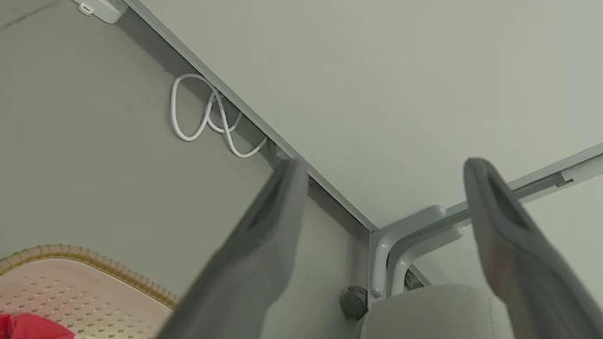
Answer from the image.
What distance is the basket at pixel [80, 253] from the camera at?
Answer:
About 422 mm.
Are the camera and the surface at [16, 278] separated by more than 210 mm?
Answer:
Yes.
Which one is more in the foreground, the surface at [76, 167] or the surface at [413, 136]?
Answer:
The surface at [76, 167].
